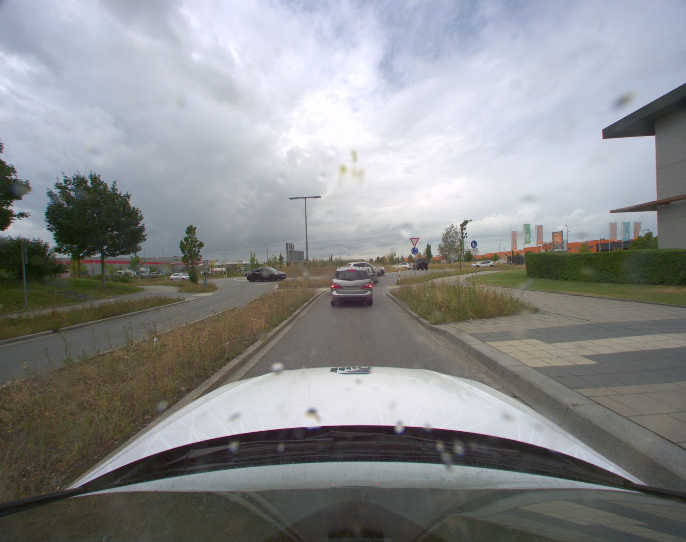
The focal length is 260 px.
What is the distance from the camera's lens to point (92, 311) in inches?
401

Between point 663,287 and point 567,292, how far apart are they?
10.2 ft

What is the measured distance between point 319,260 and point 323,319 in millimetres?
37695

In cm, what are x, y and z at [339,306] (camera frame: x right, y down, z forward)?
(-33, 146, 1021)

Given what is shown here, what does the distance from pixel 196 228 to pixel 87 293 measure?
10.8 m

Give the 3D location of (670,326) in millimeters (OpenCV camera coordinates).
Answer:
(5794, 1017, 4609)

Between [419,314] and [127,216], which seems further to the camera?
[127,216]

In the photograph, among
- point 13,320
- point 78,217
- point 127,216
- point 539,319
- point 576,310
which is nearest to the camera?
point 539,319

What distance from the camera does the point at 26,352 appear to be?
5.75 metres

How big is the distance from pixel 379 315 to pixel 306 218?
14.1 meters

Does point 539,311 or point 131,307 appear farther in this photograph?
point 131,307

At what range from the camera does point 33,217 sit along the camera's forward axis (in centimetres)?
1315

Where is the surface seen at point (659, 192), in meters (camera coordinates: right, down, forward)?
(17.77, -4.33, 14.64)

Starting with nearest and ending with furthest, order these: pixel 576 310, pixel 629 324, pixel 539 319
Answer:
pixel 629 324
pixel 539 319
pixel 576 310

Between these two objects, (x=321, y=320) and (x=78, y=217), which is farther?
(x=78, y=217)

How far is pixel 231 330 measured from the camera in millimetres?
5440

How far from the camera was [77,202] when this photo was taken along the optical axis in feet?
55.0

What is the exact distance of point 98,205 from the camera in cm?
1798

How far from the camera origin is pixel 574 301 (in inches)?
304

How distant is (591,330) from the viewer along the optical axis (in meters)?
4.73

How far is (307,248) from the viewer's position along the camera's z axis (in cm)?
2070

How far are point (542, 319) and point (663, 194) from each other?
16784mm

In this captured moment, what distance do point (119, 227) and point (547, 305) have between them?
24952mm
